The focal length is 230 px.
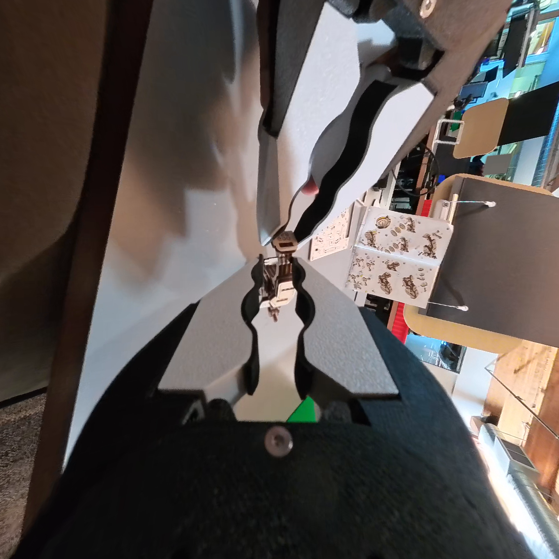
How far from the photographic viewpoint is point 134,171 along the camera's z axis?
11.4 cm

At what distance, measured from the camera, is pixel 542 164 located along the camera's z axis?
4.12m

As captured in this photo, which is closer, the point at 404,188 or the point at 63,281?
the point at 63,281

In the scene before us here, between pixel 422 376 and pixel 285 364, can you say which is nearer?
pixel 422 376

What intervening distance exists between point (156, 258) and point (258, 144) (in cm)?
11.7

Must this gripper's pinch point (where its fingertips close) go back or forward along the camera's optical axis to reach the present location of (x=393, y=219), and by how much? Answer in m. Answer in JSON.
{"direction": "forward", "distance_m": 0.311}

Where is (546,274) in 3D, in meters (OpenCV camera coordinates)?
(0.530, -0.011, 0.466)

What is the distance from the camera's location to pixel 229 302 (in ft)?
0.31

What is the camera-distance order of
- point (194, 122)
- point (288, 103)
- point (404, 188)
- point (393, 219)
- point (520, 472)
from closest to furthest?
point (288, 103) < point (194, 122) < point (393, 219) < point (404, 188) < point (520, 472)

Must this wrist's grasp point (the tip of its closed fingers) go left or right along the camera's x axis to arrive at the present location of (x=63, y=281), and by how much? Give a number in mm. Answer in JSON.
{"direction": "left", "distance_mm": 101}

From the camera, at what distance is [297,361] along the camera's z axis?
0.257 ft

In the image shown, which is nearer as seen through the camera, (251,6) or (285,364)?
(251,6)

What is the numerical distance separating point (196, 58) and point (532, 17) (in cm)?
245.0

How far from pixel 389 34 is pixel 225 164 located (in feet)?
0.35

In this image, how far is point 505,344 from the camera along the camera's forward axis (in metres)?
0.47

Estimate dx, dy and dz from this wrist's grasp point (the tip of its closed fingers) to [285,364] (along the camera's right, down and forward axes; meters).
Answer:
(0.008, 0.131, 0.169)

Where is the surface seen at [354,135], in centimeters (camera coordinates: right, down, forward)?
(3.8, -7.2, 11.8)

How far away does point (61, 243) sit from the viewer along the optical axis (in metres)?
0.10

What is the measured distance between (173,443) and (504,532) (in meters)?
0.06

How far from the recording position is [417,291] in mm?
466

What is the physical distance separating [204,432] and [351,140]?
0.14m

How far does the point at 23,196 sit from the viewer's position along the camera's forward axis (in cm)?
7.9

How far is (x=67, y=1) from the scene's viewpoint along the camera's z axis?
6.4 cm

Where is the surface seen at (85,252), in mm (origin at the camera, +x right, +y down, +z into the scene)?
(-91, -12, 110)

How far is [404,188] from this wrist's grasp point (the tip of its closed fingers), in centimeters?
214.8

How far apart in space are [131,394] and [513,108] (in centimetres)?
231.5

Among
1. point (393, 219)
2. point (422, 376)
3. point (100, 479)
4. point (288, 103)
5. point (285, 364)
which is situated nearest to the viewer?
point (100, 479)
